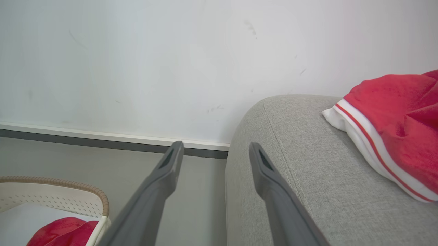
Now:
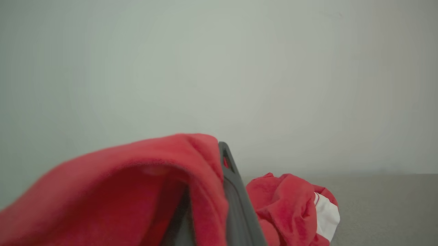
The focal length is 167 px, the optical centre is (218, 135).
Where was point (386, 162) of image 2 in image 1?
out of view
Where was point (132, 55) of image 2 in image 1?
out of view
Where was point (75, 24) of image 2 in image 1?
out of view
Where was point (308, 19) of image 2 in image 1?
out of view
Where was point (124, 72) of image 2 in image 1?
out of view
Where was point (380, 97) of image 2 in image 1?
out of view
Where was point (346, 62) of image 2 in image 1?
out of view
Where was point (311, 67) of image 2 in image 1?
out of view
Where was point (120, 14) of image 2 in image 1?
out of view
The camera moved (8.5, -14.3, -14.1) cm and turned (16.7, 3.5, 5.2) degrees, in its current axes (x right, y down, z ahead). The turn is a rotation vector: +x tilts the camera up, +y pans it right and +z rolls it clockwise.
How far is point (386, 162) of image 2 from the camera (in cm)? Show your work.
Same point in image 1: out of view, so can't triangulate
Depth: about 68.7 cm
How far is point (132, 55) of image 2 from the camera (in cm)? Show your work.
Same point in image 1: out of view, so can't triangulate
Depth: about 46.9 cm
